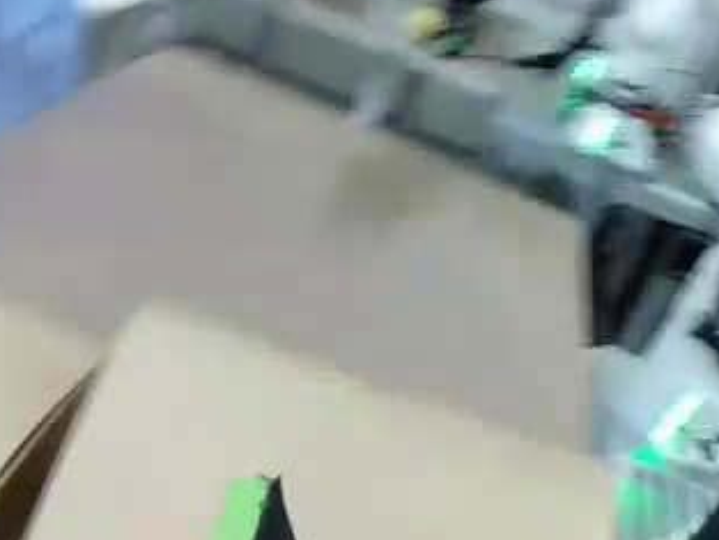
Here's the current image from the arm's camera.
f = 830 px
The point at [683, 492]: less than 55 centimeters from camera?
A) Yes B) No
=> B
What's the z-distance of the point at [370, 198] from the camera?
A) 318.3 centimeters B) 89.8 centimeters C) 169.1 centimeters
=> B
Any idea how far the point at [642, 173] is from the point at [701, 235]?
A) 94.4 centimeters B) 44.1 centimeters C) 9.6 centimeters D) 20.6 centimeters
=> D
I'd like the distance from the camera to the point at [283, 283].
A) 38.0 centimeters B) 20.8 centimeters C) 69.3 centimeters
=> C
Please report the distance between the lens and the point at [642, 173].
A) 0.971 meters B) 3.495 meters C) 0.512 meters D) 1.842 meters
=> D
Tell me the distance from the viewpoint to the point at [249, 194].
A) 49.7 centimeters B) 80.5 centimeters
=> B
